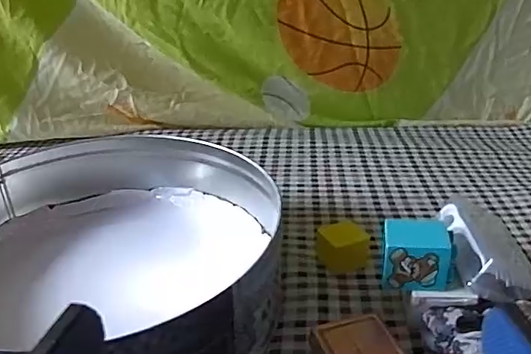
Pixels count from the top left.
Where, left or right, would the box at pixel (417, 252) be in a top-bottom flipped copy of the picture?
right
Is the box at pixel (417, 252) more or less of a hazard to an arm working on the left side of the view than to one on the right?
less
